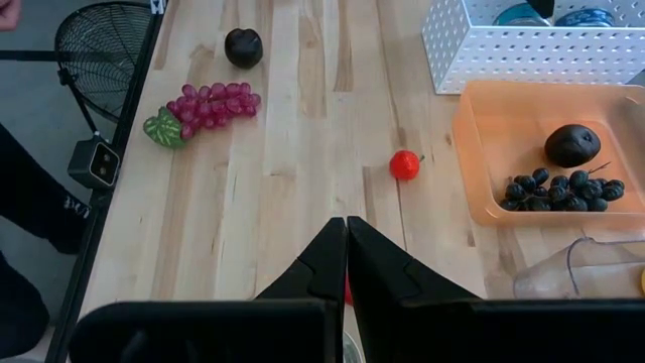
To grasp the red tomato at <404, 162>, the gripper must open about 36mm.
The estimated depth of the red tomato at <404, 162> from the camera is 407mm.
